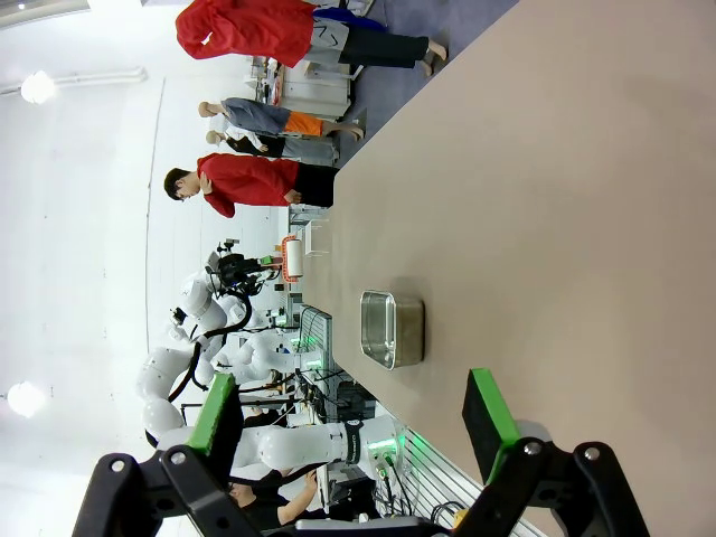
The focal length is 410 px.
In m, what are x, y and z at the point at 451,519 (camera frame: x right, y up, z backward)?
(0.209, -0.554, -0.784)

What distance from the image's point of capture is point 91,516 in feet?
0.24

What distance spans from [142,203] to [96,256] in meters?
0.81

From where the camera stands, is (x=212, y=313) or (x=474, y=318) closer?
(x=474, y=318)

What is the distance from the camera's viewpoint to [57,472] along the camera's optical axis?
11.495 ft

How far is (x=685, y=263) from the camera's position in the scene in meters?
0.23

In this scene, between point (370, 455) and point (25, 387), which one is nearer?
point (370, 455)

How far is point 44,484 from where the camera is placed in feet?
11.16

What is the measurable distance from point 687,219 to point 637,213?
0.05 metres

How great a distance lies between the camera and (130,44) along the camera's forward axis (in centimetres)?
361.0

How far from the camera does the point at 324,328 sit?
226.0 cm

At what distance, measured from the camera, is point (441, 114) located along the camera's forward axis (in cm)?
58.8

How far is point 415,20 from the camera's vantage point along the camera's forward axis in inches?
103.47

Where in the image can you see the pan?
(391, 328)

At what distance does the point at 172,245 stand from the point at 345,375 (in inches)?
118.73

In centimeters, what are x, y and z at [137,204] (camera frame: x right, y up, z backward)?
(-249.5, 78.2, -407.3)

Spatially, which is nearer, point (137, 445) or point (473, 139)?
point (473, 139)

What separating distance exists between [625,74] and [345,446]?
1.05 m
